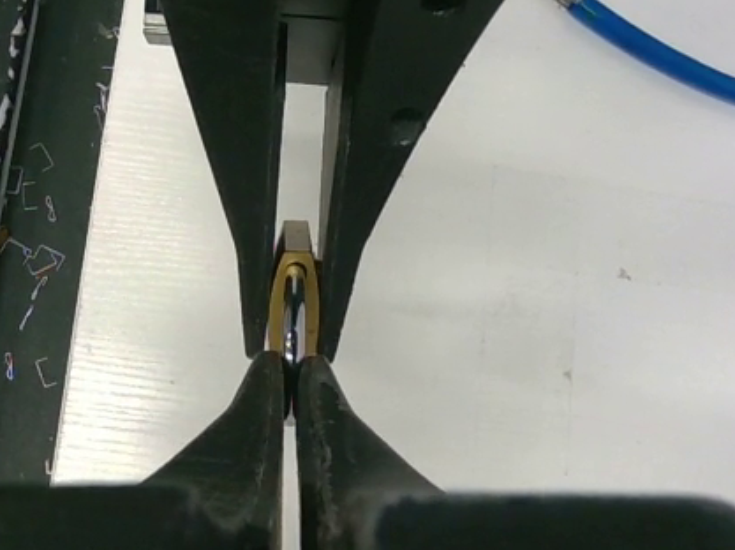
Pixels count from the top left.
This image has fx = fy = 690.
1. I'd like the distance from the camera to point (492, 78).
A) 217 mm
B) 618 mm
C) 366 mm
C)
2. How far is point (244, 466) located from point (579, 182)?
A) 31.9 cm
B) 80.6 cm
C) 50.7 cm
A)
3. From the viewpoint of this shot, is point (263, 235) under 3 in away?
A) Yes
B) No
B)
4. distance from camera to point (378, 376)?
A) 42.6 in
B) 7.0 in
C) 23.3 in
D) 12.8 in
D)
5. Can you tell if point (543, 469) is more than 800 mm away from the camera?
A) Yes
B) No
B)
